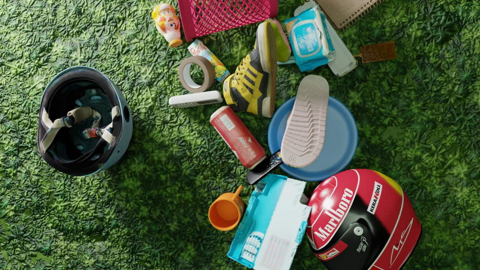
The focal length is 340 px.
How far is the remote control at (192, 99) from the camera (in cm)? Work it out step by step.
Opposite edges: (168, 103), (221, 96)
Physical span across the view ~ 13.9 cm
Span in pixels = sqrt((221 - 168)**2 + (103 - 96)**2) = 53 px
Depth = focal length * physical span / span in pixels = 340 * 13.9 / 53 = 89.2 cm
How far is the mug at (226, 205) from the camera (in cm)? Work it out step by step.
Opposite edges: (241, 185), (216, 229)
Physical span across the view ~ 12.7 cm
Span in pixels = sqrt((241 - 216)**2 + (229 - 185)**2) = 51 px
Depth = focal length * physical span / span in pixels = 340 * 12.7 / 51 = 84.7 cm
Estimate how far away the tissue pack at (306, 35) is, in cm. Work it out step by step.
Opposite edges: (304, 10), (320, 66)
Physical span across the view ~ 14.0 cm
Span in pixels = sqrt((320 - 304)**2 + (66 - 10)**2) = 58 px
Depth = focal length * physical span / span in pixels = 340 * 14.0 / 58 = 82.1 cm
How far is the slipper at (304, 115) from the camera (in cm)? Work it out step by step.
Opposite edges: (320, 75), (296, 167)
Physical span across the view ~ 23.1 cm
Span in pixels = sqrt((320 - 296)**2 + (167 - 75)**2) = 95 px
Depth = focal length * physical span / span in pixels = 340 * 23.1 / 95 = 82.7 cm
